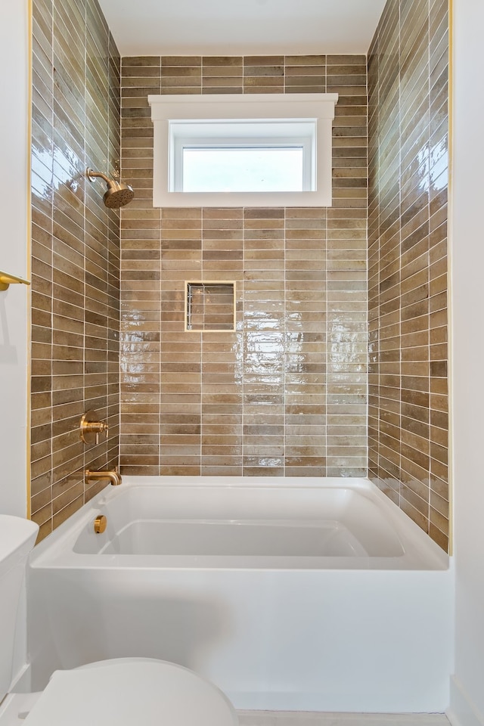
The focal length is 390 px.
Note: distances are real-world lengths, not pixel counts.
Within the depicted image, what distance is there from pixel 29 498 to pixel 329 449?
1497 millimetres

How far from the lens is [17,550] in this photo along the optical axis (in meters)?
0.87

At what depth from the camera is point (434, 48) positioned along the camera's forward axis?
1.38 meters

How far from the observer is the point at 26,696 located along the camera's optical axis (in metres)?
0.85

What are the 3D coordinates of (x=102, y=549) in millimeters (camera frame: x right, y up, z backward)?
(-590, -788, -1664)

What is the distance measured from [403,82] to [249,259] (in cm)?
103

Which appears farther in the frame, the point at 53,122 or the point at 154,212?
the point at 154,212

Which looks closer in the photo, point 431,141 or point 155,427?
point 431,141

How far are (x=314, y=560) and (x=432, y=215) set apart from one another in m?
1.27

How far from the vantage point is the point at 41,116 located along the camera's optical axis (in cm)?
135

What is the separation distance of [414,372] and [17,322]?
4.65ft

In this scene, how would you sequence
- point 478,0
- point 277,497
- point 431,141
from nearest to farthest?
point 478,0 → point 431,141 → point 277,497

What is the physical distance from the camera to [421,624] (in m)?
1.27

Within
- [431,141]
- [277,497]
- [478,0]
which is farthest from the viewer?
[277,497]

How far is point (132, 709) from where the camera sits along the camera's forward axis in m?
0.78

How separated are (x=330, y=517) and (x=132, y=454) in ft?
3.69

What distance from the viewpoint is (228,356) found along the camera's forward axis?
2209 mm

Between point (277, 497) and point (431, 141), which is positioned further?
point (277, 497)

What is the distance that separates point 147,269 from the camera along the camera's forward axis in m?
2.23

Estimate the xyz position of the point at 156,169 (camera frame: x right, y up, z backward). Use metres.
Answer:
(-0.48, 1.09, -2.22)

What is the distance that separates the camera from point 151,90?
2223mm

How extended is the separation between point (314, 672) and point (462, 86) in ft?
6.21

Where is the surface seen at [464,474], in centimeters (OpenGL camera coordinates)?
(67, -34, -119)
